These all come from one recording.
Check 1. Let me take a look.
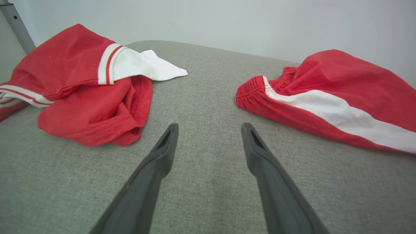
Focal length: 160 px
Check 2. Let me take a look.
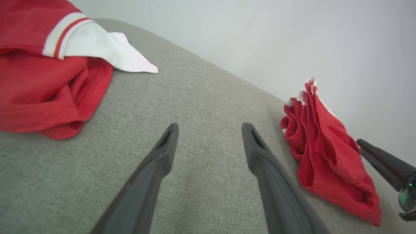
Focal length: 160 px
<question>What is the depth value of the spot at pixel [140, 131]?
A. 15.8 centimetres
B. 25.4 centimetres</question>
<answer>A</answer>
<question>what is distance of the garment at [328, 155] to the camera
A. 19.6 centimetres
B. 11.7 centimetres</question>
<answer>A</answer>
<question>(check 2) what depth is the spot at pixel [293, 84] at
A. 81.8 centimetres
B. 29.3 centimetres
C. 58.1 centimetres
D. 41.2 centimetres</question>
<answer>C</answer>
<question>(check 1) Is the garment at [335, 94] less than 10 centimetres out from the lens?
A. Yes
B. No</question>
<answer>B</answer>
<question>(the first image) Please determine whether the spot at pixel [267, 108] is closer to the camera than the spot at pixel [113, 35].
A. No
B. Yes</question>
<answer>B</answer>
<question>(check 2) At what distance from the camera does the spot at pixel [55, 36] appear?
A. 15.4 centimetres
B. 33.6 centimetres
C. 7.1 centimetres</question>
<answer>A</answer>
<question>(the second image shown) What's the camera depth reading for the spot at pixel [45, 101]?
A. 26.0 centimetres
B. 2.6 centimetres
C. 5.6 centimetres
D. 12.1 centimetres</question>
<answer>D</answer>
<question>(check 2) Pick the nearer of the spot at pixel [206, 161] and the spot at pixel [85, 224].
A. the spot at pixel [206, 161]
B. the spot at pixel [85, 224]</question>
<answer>B</answer>
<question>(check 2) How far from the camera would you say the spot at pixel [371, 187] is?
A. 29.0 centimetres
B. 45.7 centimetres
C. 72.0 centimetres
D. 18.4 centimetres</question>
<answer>D</answer>
